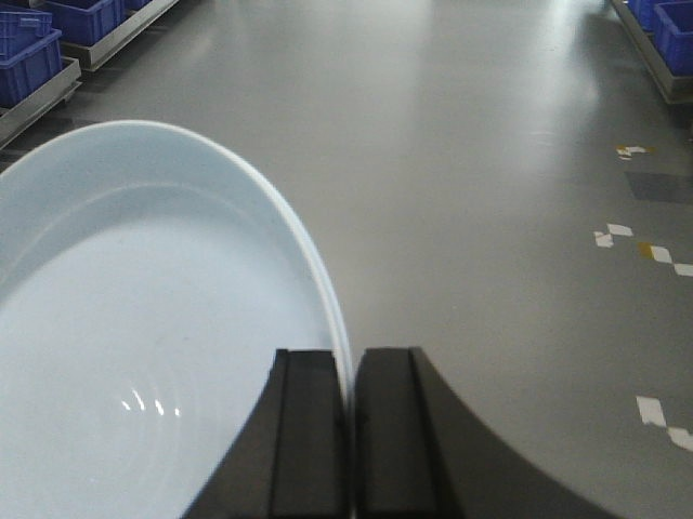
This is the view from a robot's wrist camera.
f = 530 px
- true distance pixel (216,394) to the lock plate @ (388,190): not in frame
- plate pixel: (142,325)
